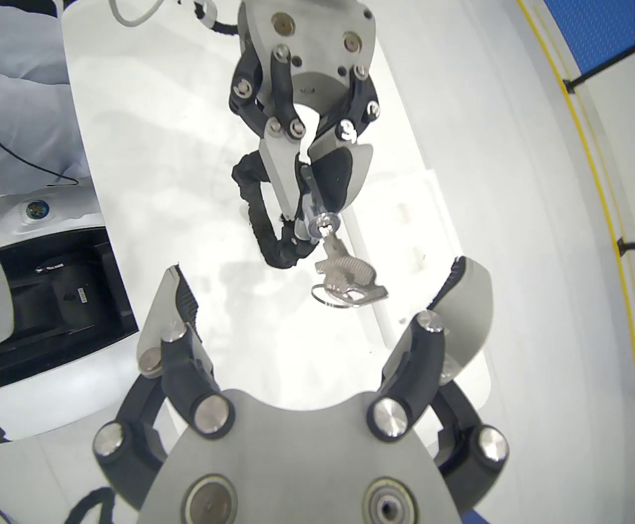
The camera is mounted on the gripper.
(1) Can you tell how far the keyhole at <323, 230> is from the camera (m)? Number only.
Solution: 0.144
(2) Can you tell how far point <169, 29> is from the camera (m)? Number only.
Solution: 0.389
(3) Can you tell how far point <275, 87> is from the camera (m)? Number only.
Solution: 0.118
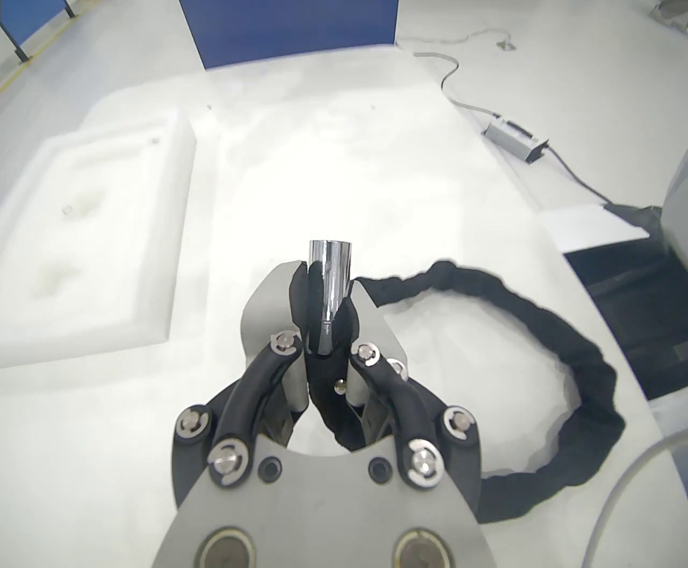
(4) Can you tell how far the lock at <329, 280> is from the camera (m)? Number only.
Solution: 0.121
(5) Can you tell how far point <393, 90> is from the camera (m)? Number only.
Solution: 0.388
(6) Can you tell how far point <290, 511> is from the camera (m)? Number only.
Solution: 0.052
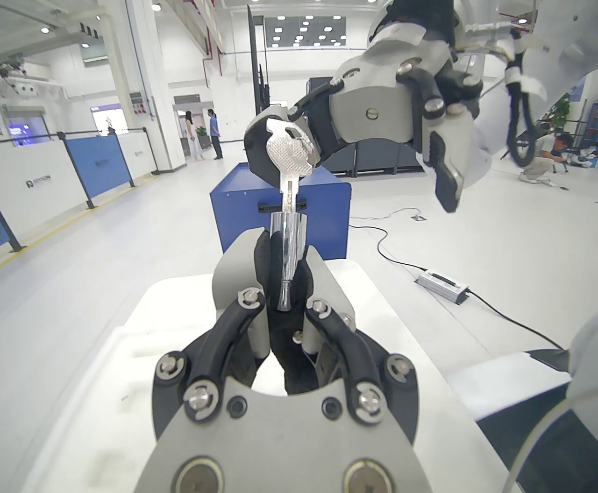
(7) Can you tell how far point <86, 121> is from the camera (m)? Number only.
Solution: 4.875
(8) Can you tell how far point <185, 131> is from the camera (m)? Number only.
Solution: 6.156
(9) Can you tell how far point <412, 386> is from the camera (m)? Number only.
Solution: 0.066
